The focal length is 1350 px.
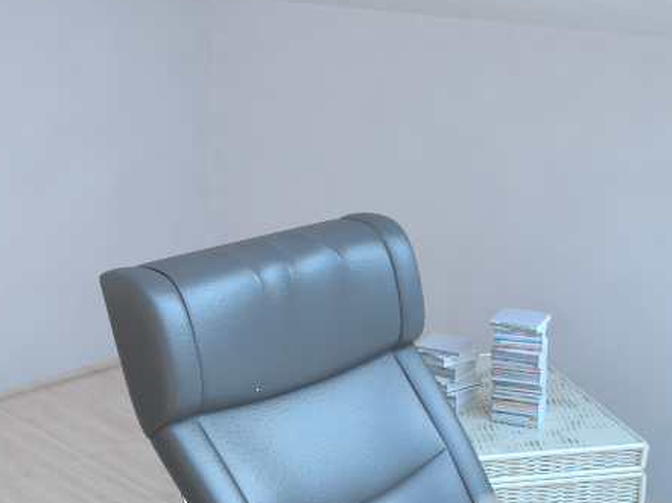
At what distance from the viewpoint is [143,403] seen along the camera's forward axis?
101 inches

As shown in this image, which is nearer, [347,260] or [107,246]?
[347,260]

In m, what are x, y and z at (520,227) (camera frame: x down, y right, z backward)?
(-0.08, 0.62, -4.64)

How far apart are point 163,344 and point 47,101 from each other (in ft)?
9.04

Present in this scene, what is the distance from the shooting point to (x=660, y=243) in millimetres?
4283

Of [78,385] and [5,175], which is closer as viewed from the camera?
[5,175]

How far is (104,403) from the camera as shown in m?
5.18

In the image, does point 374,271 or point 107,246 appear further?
point 107,246

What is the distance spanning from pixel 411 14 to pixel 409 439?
2.28 meters

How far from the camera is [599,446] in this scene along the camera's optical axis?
145 inches

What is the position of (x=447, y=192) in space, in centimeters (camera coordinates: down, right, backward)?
(-21, 39, -483)

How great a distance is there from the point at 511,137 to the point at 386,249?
1.75 metres

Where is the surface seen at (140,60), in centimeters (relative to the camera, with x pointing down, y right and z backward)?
(-77, -78, -532)

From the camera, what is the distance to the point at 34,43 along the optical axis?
4.94m

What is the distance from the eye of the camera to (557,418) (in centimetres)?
388

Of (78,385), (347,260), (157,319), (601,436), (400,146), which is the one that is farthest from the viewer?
(78,385)

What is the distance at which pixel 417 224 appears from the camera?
496cm

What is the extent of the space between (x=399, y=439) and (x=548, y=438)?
3.22ft

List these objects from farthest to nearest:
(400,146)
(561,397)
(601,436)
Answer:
1. (400,146)
2. (561,397)
3. (601,436)

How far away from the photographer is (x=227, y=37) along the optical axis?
550cm

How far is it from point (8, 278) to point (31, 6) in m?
1.04

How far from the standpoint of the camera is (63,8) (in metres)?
5.00

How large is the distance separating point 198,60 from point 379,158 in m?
0.99
